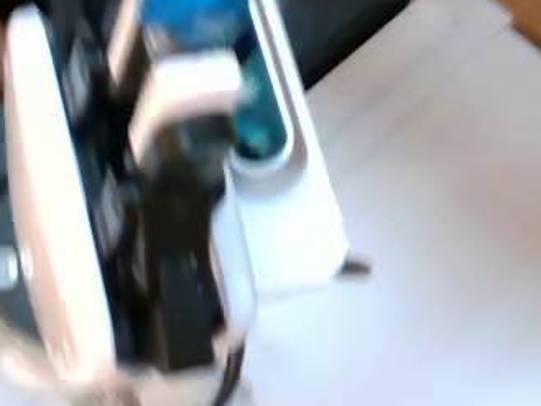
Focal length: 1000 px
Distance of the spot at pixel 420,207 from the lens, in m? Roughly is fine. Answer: about 1.76 m
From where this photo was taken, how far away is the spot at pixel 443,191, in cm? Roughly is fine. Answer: about 180 cm
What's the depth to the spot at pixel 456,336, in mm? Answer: about 1630 mm
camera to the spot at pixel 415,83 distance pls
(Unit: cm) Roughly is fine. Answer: about 194 cm
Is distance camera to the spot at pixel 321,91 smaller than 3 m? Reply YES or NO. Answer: YES
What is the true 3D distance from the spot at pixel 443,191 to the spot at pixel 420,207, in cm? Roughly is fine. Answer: about 6 cm
